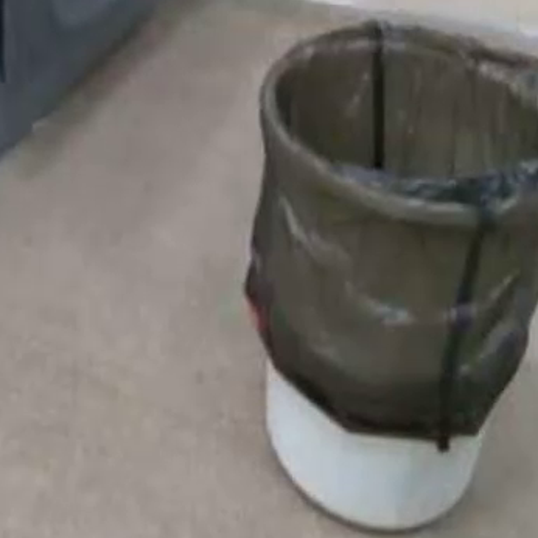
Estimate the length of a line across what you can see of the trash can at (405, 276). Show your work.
True size ≈ 21.8 cm
Endpoints: (254, 218), (531, 325)
Size in pixels = √((531 − 254)² + (325 − 218)²) = 297 px
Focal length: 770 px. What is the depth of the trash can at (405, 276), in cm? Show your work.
Distance = focal length × true size / size in pixels = 770 × 21.8 / 297 = 56.5 cm
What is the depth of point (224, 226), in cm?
95.8
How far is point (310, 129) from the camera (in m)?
0.69
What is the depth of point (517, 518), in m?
0.64
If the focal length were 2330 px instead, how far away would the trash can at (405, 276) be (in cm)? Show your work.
Distance = focal length × true size / size in pixels = 2330 × 21.8 / 297 = 171.0 cm
